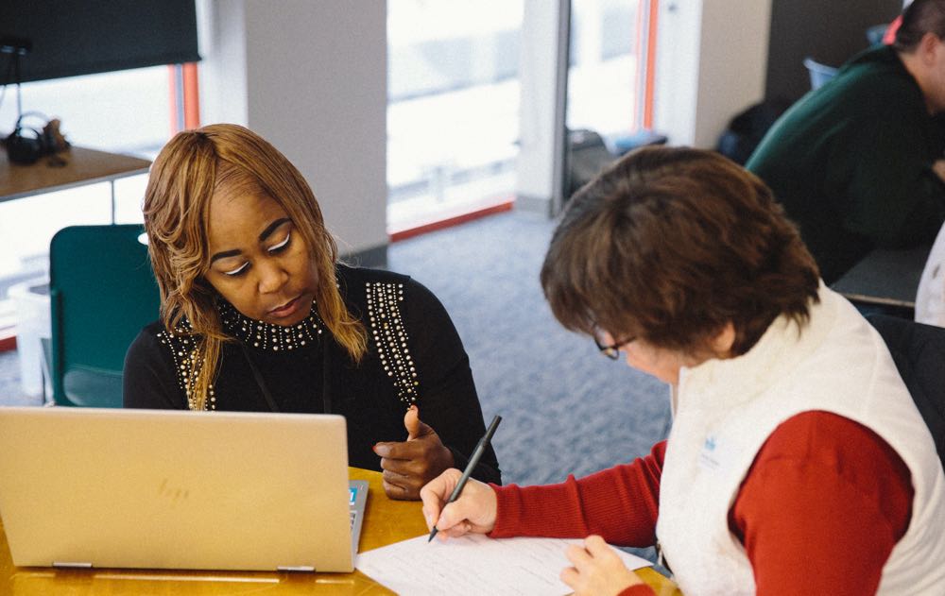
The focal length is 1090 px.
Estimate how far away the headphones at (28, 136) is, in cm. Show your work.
Opposite edges: (0, 142), (55, 142)
Actual span ≈ 16.3 cm
Span in the image = 55 − 0 = 55 px
Depth = focal length × actual span ÷ span in the image = 1090 × 16.3 ÷ 55 = 323.0 cm
